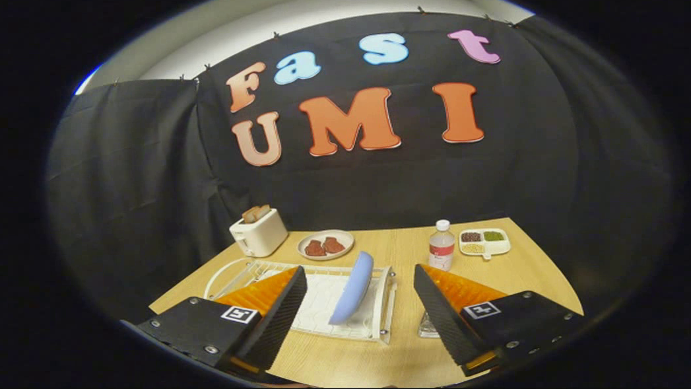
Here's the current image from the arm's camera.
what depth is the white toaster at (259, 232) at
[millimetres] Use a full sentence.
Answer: The z-distance from the camera to the white toaster at (259, 232) is 680 mm.
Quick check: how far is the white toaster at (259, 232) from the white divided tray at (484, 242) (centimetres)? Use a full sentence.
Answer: The distance from the white toaster at (259, 232) to the white divided tray at (484, 242) is 71.8 cm.
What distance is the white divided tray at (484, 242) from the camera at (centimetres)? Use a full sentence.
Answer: Looking through the camera, the white divided tray at (484, 242) is about 53.7 cm away.
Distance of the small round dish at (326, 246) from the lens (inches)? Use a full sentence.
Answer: From the lens, the small round dish at (326, 246) is about 27.9 in away.
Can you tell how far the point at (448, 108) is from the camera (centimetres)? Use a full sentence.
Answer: From the lens, the point at (448, 108) is about 59.5 cm away.
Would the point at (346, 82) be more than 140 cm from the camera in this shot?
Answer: No.
